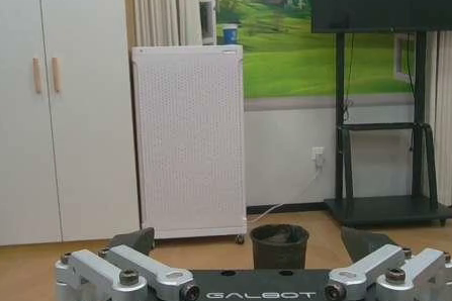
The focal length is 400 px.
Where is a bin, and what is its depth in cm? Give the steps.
Pixel: (279, 245)
Opposite edges: (253, 246), (305, 246)
Size in the image = 305 - 253 = 52 px
Physical size ~ 19.6 cm
Depth = focal length * physical size / size in the image = 400 * 19.6 / 52 = 150.8 cm
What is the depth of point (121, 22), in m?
1.930
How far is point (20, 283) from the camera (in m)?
1.749
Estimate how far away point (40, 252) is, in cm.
209.0
